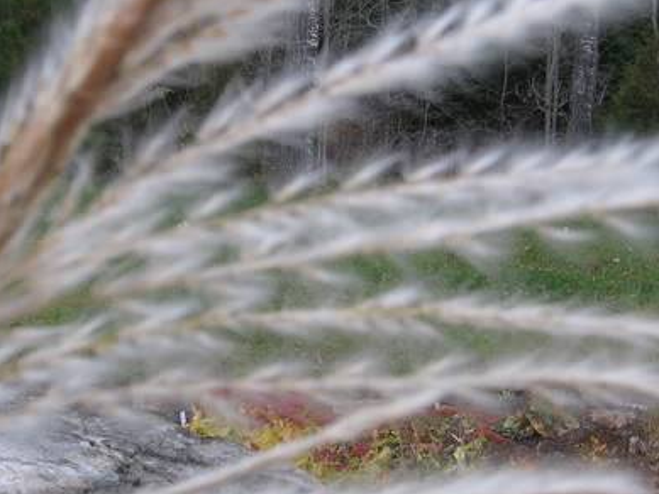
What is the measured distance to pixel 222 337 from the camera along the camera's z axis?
66cm

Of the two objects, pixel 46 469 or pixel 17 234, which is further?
pixel 46 469

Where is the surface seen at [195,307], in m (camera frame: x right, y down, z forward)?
(-0.07, 0.03, 0.63)

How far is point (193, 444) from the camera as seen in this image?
13.2ft

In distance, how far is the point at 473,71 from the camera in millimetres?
653

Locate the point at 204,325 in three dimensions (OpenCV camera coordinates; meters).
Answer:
(-0.07, 0.04, 0.60)

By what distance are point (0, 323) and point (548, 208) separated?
0.27 metres

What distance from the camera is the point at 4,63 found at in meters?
14.9

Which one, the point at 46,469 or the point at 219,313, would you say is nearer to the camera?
the point at 219,313

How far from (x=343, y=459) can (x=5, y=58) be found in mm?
11344

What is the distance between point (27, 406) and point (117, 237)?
138 millimetres

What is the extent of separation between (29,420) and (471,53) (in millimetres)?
312

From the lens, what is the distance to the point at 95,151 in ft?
2.50

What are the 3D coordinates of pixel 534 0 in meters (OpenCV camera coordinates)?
(0.10, -0.12, 0.56)

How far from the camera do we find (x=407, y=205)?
0.58 m

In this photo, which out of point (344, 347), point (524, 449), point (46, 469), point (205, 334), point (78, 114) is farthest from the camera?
point (344, 347)

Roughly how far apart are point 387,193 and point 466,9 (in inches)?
4.0

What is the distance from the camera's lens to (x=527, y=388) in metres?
0.63

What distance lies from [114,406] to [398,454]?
15.7ft

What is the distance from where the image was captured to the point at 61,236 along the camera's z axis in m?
0.56

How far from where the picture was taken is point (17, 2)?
1551 centimetres

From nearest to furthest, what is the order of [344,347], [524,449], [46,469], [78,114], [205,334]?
[78,114] → [205,334] → [46,469] → [524,449] → [344,347]

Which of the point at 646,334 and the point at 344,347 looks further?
the point at 344,347
